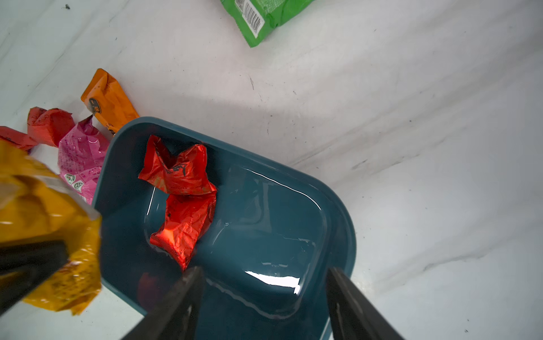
Gripper-frame vertical error to the green snack packet?
Answer: Up: 13.1 centimeters.
After a 12 centimeters push forward along its pointing axis, is the end effector still shy of the red sachet at (x=51, y=123)?
Answer: Yes.
How far does the red bag at (x=189, y=210) sit from the gripper fingertips?
Answer: 13.8 centimeters.
The red sachet at (x=51, y=123), left of the hand or right of it?
Answer: Left.
